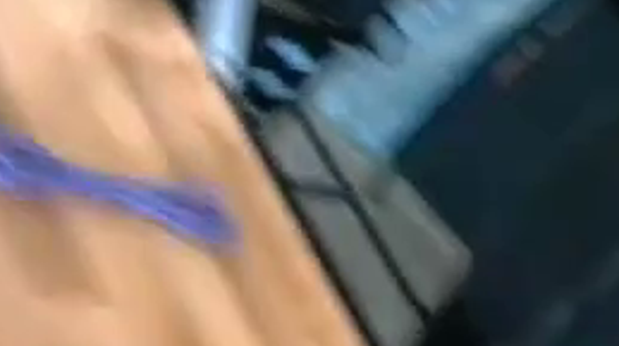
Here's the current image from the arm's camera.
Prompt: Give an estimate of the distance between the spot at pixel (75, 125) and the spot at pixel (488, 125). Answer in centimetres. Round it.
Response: 199 cm

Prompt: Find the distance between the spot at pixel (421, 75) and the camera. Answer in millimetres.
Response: 2457 mm

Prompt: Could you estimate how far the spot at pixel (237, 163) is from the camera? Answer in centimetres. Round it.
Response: 62 cm

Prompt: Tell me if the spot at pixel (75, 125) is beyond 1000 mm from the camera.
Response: no

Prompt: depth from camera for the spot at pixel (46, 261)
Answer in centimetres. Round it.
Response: 43 cm

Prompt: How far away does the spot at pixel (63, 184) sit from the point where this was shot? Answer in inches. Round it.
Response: 19 in

